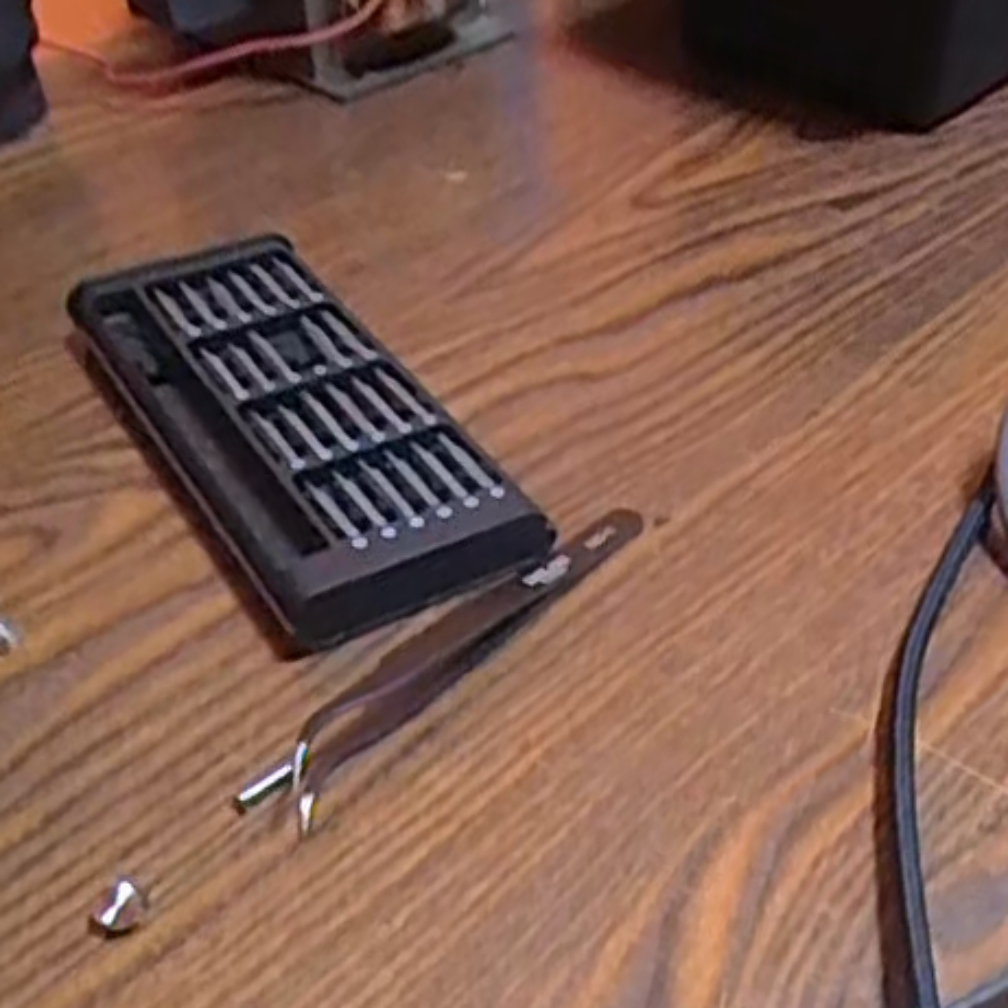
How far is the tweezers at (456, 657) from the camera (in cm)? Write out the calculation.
Opposite edges: (297, 812), (633, 509)
Real span across the view ≈ 10.0 cm
Span in the image = √((633 − 297)² + (812 − 509)²) = 452 px
Focal length ≈ 1360 px
Depth = focal length × real span ÷ span in the image = 1360 × 10.0 ÷ 452 = 30.1 cm
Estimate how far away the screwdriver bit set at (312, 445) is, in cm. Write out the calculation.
Opposite edges: (192, 251), (432, 604)
Real span across the view ≈ 10.8 cm
Span in the image = √((432 − 192)² + (604 − 251)²) = 427 px
Depth = focal length × real span ÷ span in the image = 1360 × 10.8 ÷ 427 = 34.4 cm
